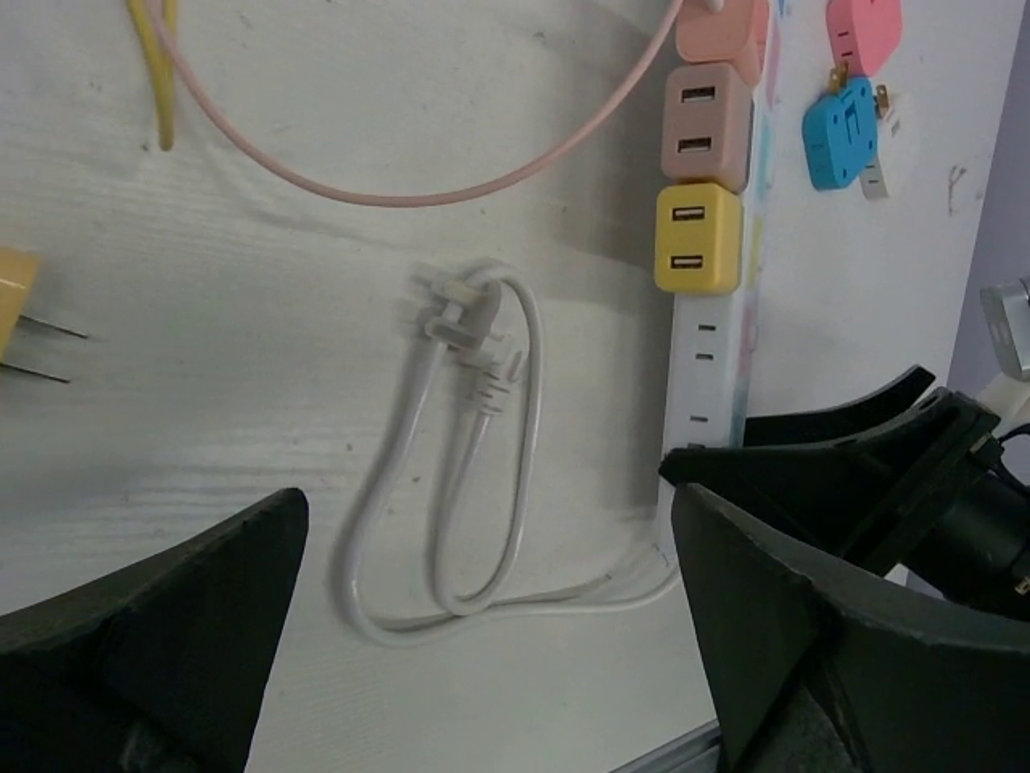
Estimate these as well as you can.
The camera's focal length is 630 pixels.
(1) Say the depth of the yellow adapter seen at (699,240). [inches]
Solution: Maybe 10.0 in.
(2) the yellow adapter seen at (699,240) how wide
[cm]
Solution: Approximately 3.5 cm.
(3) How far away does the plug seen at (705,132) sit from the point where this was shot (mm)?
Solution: I'd say 244 mm.
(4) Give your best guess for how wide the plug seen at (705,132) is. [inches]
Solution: Around 1.4 in, I'd say.
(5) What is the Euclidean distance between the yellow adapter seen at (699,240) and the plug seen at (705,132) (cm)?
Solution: About 4.1 cm apart.
